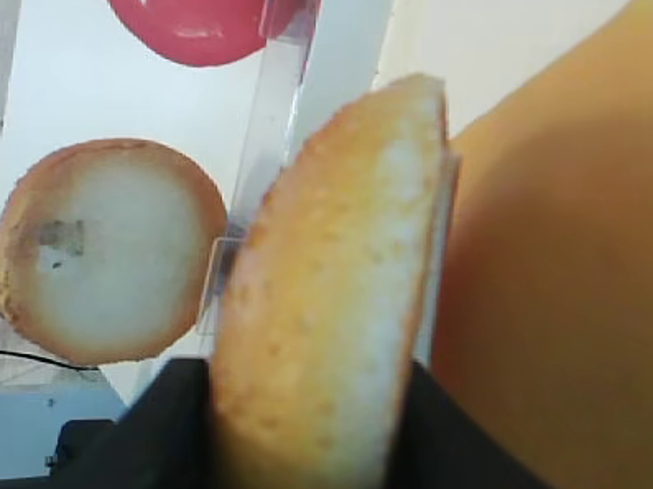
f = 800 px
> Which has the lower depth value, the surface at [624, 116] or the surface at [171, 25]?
The surface at [624, 116].
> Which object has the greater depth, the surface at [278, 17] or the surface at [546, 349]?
The surface at [278, 17].
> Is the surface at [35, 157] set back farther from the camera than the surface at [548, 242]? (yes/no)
Yes.
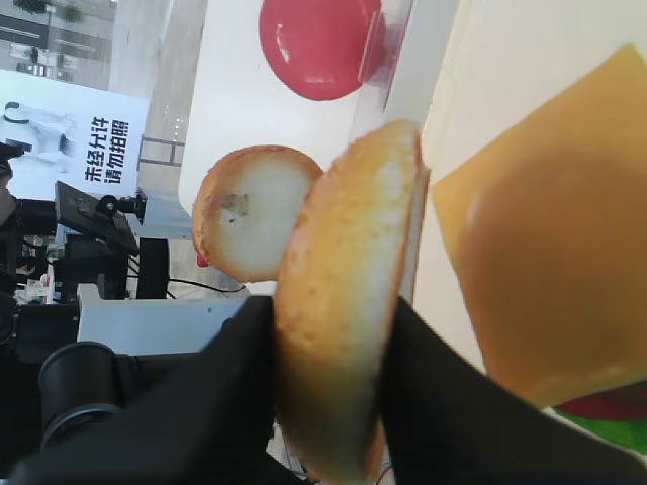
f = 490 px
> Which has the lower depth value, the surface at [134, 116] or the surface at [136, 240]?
The surface at [136, 240].
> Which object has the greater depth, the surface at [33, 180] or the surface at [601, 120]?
The surface at [33, 180].
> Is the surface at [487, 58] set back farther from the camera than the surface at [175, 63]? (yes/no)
No.
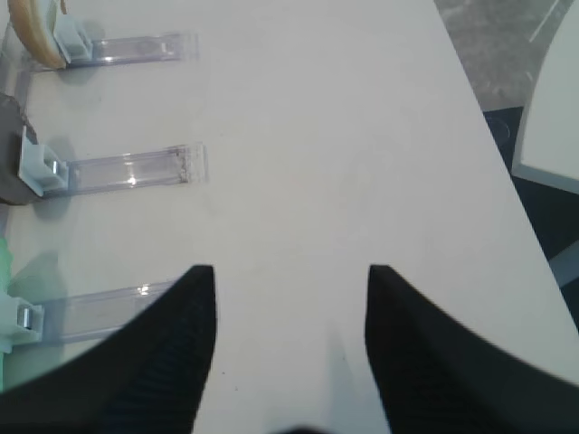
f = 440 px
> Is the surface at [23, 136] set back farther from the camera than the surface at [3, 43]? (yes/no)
No.
